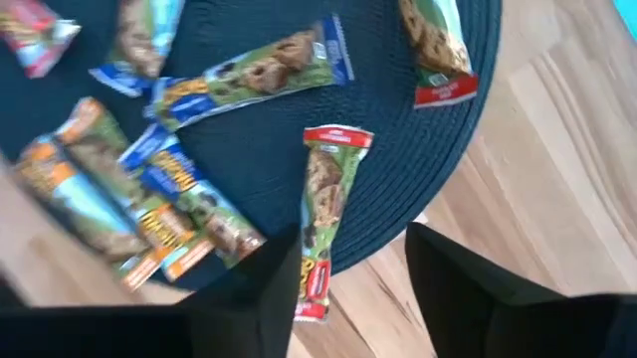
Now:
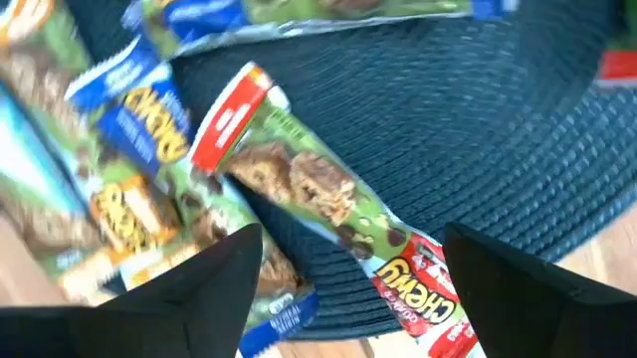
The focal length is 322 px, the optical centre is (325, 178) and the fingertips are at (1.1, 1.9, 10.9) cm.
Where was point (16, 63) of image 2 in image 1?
[84, 149]
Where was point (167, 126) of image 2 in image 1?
[180, 171]
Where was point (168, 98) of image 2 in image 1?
[178, 154]
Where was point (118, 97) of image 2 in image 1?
[148, 159]
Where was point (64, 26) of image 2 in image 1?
[109, 122]
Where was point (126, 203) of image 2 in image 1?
[161, 221]
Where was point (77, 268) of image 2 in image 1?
[134, 269]
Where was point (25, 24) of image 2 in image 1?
[85, 125]
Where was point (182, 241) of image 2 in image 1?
[199, 237]
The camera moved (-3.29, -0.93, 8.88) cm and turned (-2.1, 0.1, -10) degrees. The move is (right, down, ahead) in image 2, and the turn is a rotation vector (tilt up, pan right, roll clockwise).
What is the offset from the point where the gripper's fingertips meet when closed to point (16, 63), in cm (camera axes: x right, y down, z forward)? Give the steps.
Same point in image 1: (84, 149)
Lens distortion: small
Without the rotation = (84, 149) rotated by (2.1, -0.1, 10) degrees = (91, 95)
Shift in x = 91 - 16 = 75 px
Pixels from centre = 91 - 325 = -234 px
Depth = (focal length × move right - pixels from centre × move ahead) / shift = (322 × (-3.29) - (-234) × 8.88) / 75 = (-1059.38 - (-2077.92)) / 75 = 1018.54 / 75 = 13.6 cm
Right of the camera ≈ -13.2 cm
Down from the camera ≈ -4.9 cm
From the fingertips = (right, down, depth) - fingertips = (-13.2, -4.9, 13.6) - (1.1, 1.9, 10.9) = (-14.3, -6.8, 2.7) cm
Would the fingertips close on that exact spot? no
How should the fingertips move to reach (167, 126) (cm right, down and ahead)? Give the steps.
Same point in image 1: (180, 171)
Lens distortion: small
Without the rotation = (180, 171) rotated by (2.1, -0.1, 10) degrees = (183, 134)
Shift in x = 183 - 167 = 16 px
Pixels from centre = 183 - 325 = -142 px
Depth = (focal length × move right - pixels from centre × move ahead) / shift = (322 × (-3.29) - (-142) × 8.88) / 16 = (-1059.38 - (-1260.96)) / 16 = 201.58 / 16 = 12.6 cm
Right of the camera = (x - centre x) × depth / focal length = (167 - 325) × 12.6 / 322 = -6.2 cm
Down from the camera = (y - centre y) × depth / focal length = (126 - 178) × 12.6 / 322 = -2.0 cm
From the fingertips = (right, down, depth) - fingertips = (-6.2, -2.0, 12.6) - (1.1, 1.9, 10.9) = (-7.3, -3.9, 1.7) cm
Would the fingertips close on that exact spot? no
